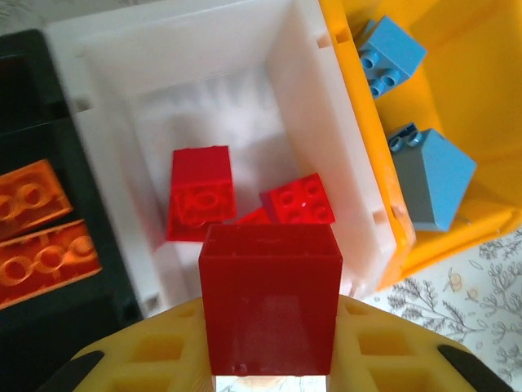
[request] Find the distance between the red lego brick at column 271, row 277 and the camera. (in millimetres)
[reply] 70
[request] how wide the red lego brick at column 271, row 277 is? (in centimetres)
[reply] 3.1
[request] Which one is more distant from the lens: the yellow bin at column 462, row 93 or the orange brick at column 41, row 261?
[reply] yellow bin
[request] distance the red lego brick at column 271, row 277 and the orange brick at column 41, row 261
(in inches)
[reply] 6.3
